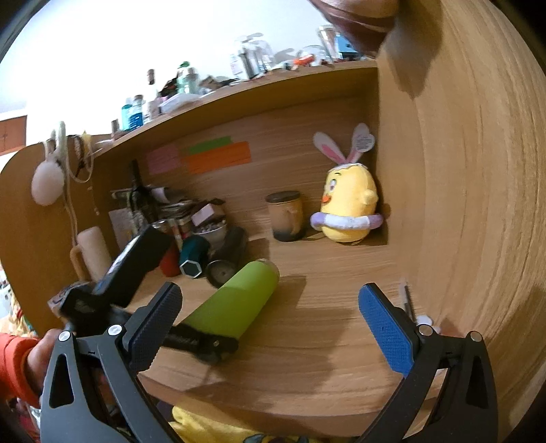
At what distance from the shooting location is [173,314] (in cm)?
9.4

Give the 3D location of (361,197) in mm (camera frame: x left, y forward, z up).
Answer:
(-184, 387, 58)

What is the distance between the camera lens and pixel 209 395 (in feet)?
0.536

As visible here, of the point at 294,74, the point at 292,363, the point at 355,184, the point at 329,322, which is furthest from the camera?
the point at 355,184

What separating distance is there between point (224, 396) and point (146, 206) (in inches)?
19.32

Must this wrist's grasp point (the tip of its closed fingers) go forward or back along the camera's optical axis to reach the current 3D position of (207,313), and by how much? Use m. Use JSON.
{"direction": "forward", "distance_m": 0.082}

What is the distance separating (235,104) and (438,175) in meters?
0.389

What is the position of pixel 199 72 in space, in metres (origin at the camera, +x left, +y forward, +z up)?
(0.222, 0.512, 0.491)

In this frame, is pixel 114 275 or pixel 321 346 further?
pixel 321 346

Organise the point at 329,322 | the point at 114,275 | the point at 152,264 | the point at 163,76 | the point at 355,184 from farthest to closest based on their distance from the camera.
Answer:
1. the point at 163,76
2. the point at 355,184
3. the point at 329,322
4. the point at 152,264
5. the point at 114,275

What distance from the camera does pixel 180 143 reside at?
1.953 feet

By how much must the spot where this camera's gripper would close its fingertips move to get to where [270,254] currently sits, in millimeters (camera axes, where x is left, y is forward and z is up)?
(-1, 354, -30)

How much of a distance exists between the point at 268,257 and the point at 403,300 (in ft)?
0.991

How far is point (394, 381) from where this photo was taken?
13.8 centimetres

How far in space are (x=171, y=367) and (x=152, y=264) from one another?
160 millimetres

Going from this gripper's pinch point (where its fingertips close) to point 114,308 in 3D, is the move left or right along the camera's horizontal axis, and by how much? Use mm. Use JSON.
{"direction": "left", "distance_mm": 110}

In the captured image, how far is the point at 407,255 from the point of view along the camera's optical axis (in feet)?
0.951

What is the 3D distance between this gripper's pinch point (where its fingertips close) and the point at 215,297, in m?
0.137

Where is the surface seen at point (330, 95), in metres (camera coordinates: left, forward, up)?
(-0.150, 0.421, 0.317)

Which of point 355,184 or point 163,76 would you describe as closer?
point 355,184

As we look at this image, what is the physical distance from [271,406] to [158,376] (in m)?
0.146

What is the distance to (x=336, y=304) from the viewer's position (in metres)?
0.280

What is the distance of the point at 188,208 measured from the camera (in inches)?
22.78

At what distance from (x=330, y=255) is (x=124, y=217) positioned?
0.597 meters

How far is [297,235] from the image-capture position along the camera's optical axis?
1.728 ft

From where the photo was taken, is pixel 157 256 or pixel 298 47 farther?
pixel 298 47

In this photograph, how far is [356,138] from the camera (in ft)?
1.444
